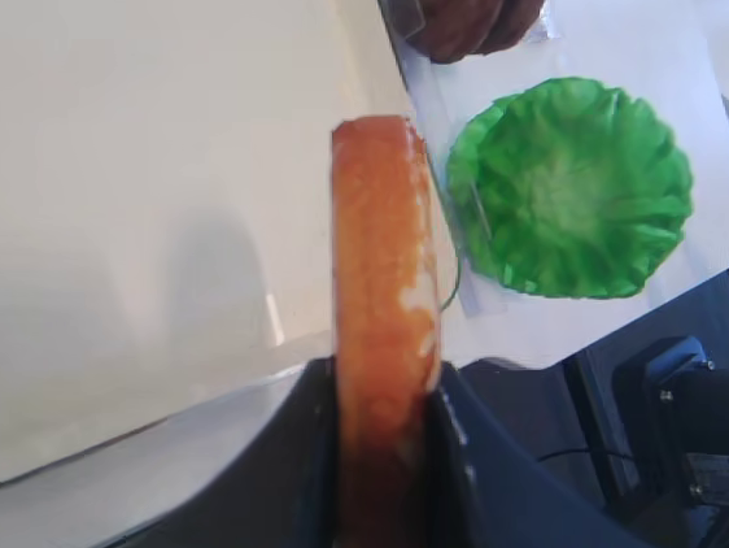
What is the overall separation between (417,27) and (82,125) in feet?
0.609

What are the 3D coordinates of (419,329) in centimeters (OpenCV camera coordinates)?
(0.8, 0.8, 9.5)

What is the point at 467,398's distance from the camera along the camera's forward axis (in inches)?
3.95

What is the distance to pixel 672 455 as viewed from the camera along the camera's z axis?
45.8 centimetres

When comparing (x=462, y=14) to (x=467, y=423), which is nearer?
(x=467, y=423)

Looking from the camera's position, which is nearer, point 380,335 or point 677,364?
point 380,335

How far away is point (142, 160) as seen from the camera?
0.883 ft

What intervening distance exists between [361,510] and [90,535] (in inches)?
7.33

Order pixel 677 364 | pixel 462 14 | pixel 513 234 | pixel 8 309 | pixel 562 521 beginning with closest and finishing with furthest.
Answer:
pixel 562 521
pixel 8 309
pixel 462 14
pixel 513 234
pixel 677 364

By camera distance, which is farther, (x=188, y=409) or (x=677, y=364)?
(x=677, y=364)

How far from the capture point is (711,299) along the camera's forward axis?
213.3cm

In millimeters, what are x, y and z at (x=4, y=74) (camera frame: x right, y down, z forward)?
(-137, -76, 243)

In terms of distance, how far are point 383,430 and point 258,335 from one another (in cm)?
20.3

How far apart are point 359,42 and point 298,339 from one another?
165 mm

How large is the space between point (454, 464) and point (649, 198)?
0.847ft

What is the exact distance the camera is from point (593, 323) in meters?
0.445

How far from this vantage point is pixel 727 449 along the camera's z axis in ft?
1.438

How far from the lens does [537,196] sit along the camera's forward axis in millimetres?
345

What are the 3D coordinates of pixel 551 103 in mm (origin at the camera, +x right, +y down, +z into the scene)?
(97, -88, 324)

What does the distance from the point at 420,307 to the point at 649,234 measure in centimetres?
24.9

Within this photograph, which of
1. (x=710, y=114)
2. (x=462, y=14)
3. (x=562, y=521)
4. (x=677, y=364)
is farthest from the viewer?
(x=710, y=114)

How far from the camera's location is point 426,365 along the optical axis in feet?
0.312

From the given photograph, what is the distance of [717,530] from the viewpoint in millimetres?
462
